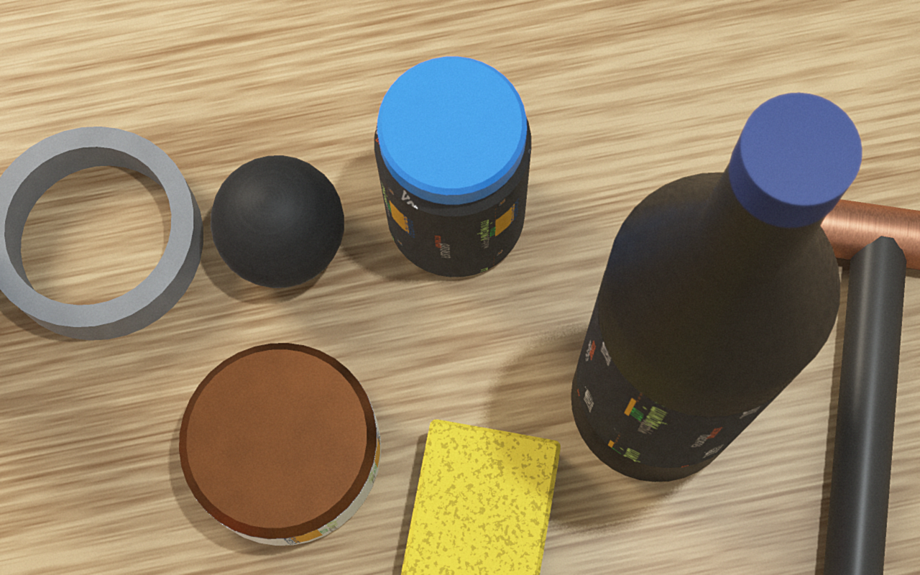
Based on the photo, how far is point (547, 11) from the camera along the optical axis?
2.269ft

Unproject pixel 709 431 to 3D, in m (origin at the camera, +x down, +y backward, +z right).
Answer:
(0.052, -0.509, 0.090)

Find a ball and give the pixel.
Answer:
(277, 221)

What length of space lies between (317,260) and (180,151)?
0.346 feet

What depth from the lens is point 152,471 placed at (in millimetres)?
630

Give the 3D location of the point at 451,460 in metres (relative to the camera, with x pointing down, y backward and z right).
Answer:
(0.074, -0.602, -0.004)

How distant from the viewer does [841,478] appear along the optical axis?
60.5 cm

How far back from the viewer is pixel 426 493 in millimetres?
598

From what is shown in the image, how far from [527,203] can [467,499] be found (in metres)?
0.148

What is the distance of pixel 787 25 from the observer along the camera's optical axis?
68.8 centimetres

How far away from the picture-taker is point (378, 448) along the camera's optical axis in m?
0.610

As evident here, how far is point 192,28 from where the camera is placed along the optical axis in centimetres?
69.2

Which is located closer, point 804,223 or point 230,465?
point 804,223

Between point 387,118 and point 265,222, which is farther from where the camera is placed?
point 265,222

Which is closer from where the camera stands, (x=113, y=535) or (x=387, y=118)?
(x=387, y=118)

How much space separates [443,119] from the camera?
556 millimetres

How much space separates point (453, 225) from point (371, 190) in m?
0.100

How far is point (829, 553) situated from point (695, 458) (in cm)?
8.1
